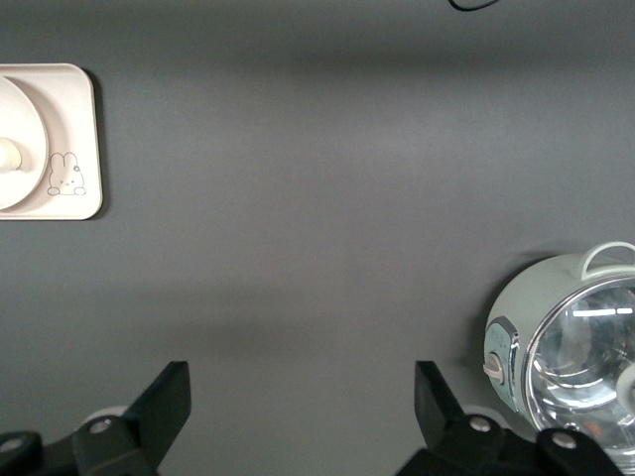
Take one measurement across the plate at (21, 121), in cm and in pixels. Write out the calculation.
Actual size ≈ 15.4 cm
Edges: (23, 93), (23, 198)
Size in pixels = 198 - 93 = 105 px
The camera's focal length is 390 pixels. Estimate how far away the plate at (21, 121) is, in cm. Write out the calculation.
Distance = focal length · actual size / size in pixels = 390 · 15.4 / 105 = 57.2 cm
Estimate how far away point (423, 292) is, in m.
0.575
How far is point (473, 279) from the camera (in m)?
0.568
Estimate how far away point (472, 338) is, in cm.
58.2
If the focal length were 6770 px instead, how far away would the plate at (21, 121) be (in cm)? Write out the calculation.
Distance = focal length · actual size / size in pixels = 6770 · 15.4 / 105 = 992.9 cm
